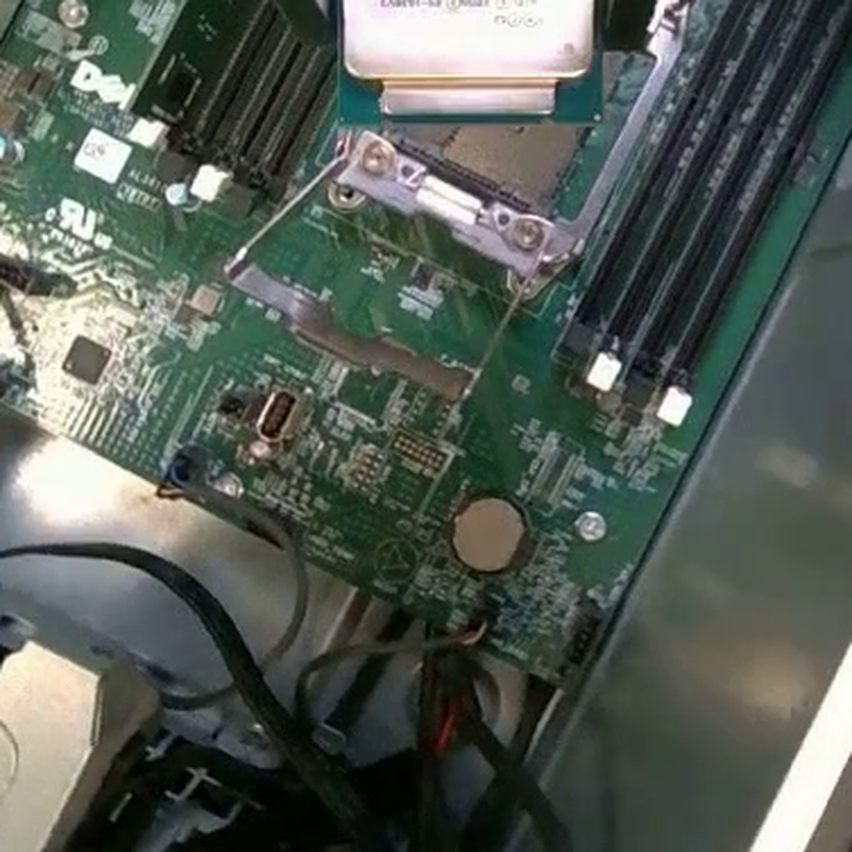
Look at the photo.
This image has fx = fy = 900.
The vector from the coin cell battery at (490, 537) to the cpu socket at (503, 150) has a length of 4 in.
